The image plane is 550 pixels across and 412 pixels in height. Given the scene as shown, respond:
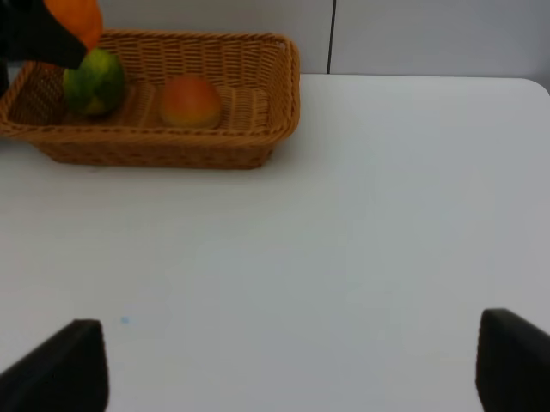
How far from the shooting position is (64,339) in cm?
10.5

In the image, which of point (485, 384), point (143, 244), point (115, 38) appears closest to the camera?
point (485, 384)

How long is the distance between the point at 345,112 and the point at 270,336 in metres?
0.322

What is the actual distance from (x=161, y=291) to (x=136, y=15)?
366mm

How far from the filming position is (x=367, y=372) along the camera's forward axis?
411 millimetres

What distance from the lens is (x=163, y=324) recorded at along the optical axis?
434 millimetres

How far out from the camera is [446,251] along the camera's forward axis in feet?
1.632

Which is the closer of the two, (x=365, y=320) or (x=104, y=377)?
(x=104, y=377)

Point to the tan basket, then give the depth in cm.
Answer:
[172, 145], 50.7 cm

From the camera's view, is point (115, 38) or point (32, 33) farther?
point (115, 38)

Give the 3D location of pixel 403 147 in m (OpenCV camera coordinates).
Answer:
(0.145, -0.069, 0.601)

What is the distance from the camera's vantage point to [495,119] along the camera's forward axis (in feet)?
2.105

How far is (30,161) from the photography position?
56.2 centimetres

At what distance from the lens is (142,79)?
25.78 inches

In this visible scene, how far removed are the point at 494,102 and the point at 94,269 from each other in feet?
1.690

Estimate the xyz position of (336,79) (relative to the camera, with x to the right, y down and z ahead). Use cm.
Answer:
(7.8, -16.8, 69.0)

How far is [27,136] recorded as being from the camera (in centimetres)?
49.9

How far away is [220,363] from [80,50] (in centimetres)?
27.5
